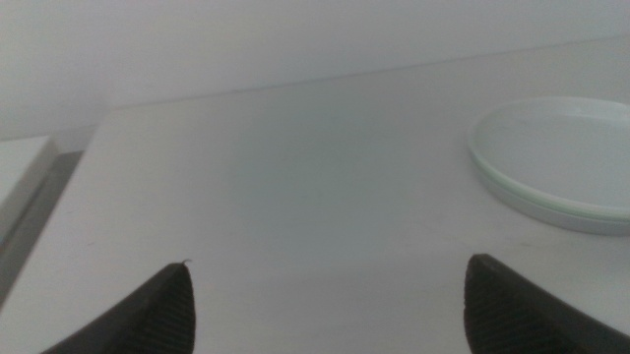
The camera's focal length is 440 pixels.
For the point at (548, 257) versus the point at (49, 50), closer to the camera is the point at (548, 257).
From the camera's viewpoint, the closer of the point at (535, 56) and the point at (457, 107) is the point at (457, 107).
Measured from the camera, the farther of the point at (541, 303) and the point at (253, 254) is the point at (253, 254).
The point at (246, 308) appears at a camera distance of 29 cm.
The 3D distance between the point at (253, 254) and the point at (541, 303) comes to 27 cm.
